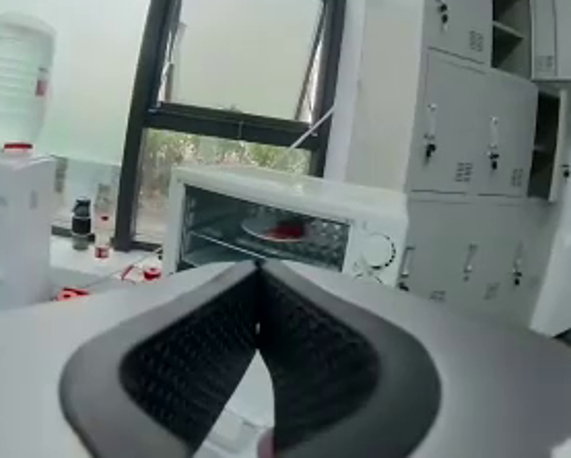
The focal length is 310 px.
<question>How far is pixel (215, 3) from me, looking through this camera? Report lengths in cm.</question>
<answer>124.5</answer>
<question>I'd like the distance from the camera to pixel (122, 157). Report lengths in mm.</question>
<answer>1301</answer>
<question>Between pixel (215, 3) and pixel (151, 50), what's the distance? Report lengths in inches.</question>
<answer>17.0</answer>
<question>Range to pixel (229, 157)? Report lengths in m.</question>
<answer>1.508</answer>
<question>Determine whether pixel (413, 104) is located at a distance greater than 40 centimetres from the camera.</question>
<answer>yes</answer>
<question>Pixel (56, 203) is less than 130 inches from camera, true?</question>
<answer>yes</answer>
